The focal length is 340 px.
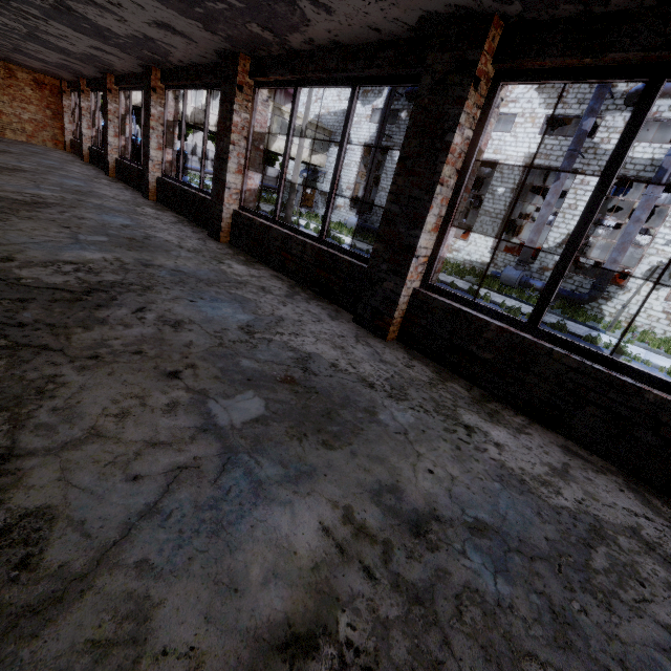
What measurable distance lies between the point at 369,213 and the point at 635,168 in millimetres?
17006

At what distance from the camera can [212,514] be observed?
158 cm

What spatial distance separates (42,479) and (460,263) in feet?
77.3

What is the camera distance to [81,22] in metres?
6.36

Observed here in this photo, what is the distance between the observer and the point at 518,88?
19797 mm

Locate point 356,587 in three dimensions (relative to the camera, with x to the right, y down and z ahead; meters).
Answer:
(0.09, 1.08, 1.44)

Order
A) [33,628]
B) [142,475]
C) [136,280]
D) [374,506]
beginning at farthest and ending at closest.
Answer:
[136,280] → [374,506] → [142,475] → [33,628]

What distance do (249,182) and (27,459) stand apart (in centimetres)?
628

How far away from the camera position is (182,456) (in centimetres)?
183

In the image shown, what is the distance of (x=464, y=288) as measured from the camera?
1538cm

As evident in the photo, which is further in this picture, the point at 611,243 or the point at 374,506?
the point at 611,243

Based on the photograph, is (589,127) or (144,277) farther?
(589,127)

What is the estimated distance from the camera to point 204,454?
1.88m

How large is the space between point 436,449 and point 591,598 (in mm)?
1054

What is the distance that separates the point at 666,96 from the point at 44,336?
23.4m

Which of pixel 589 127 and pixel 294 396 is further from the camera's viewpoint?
pixel 589 127

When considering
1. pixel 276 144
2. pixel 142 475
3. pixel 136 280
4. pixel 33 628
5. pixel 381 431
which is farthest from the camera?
pixel 276 144

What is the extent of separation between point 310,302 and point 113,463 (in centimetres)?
338

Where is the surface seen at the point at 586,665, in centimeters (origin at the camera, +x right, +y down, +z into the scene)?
(103, 136, 138)

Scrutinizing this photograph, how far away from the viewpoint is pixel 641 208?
51.6 feet

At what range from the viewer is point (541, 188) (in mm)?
35031

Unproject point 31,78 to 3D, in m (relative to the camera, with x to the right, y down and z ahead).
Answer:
(-14.76, -12.51, 16.31)

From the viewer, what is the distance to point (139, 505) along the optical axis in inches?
60.2
